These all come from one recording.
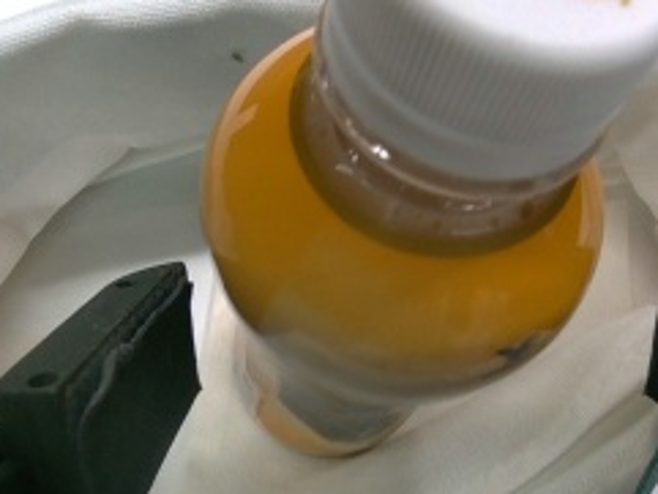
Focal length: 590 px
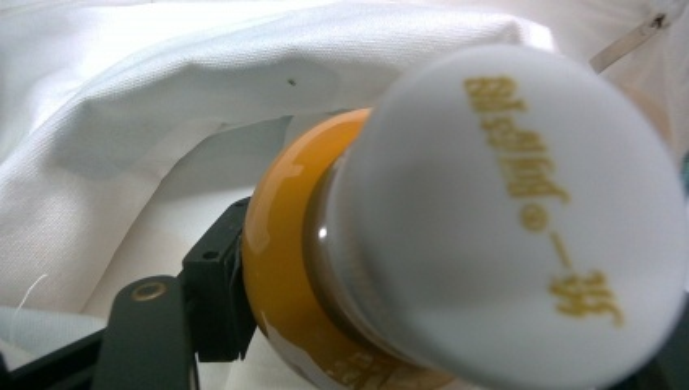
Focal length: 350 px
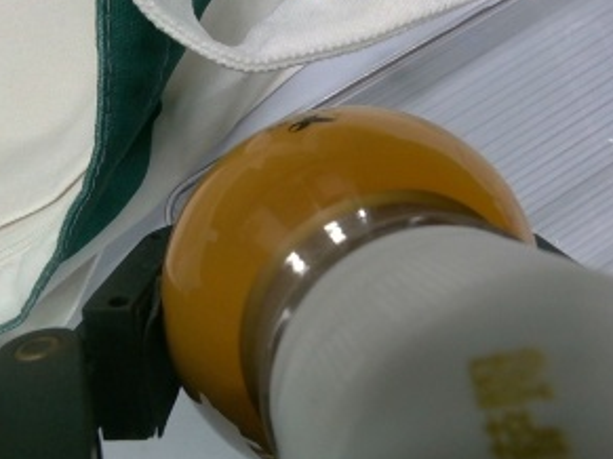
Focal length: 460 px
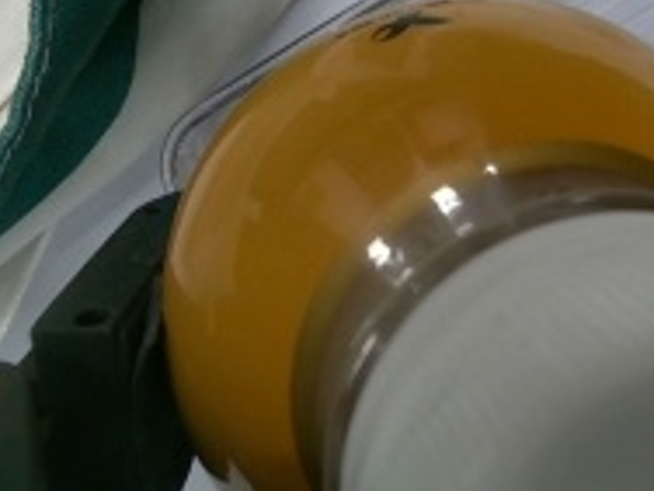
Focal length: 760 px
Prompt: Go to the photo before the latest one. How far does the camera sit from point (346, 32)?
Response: That's 9.4 centimetres.

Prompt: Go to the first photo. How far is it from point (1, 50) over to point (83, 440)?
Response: 9.3 centimetres

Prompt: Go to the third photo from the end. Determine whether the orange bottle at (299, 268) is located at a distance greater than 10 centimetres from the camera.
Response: No

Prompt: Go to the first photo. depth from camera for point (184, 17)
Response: Approximately 13.3 centimetres.

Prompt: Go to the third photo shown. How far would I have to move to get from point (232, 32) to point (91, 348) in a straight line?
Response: Looks like 11.7 centimetres.

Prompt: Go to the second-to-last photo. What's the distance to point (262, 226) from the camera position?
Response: It's about 7.9 centimetres away.

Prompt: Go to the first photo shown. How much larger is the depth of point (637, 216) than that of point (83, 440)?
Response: 15.5 centimetres, approximately.

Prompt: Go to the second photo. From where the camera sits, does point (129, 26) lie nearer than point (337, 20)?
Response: No

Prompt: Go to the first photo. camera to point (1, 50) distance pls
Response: Around 12.4 centimetres.

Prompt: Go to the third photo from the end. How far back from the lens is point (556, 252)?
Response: I'd say 4.4 centimetres.

